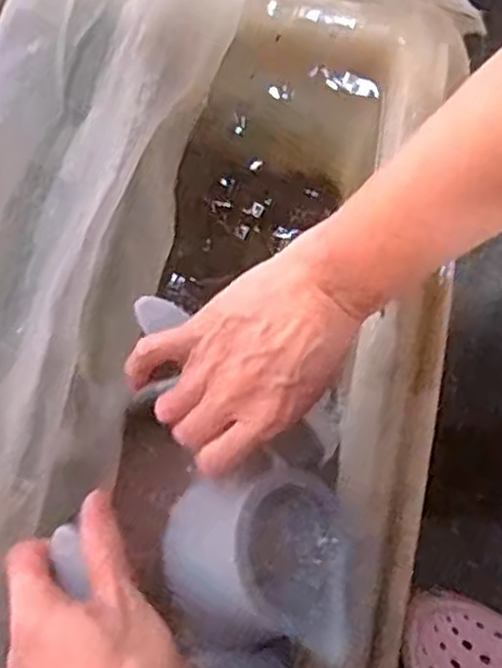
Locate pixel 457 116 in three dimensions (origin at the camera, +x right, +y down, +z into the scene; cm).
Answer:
(8.8, -9.3, 31.9)

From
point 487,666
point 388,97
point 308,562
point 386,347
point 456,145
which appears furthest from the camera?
point 487,666

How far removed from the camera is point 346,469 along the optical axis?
1.585ft

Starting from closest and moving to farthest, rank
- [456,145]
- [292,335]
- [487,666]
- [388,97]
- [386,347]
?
[456,145]
[292,335]
[386,347]
[388,97]
[487,666]

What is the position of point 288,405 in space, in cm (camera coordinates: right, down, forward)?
(1.9, 3.6, 38.4)

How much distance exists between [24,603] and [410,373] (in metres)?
0.267

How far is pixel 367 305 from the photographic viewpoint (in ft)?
1.272

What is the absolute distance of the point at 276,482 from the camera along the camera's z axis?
412mm

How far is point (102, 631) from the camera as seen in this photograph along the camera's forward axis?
13.31 inches

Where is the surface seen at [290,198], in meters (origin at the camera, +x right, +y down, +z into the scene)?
(0.031, -0.106, 0.592)

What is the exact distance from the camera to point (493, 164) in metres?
0.322

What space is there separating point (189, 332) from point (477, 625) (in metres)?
0.411

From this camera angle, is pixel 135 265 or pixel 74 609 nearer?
pixel 74 609

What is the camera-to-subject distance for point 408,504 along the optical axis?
488mm

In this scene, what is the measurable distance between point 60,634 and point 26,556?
5.3 centimetres

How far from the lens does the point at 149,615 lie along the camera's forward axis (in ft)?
1.167

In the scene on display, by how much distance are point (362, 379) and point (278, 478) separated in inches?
4.13

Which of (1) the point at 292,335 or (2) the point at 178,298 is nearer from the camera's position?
(1) the point at 292,335

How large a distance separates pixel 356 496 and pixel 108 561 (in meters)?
0.178

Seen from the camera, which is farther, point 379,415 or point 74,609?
point 379,415

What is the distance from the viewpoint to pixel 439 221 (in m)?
0.342

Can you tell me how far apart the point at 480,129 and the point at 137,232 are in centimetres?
25.6

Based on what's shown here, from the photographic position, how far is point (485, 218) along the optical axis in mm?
338
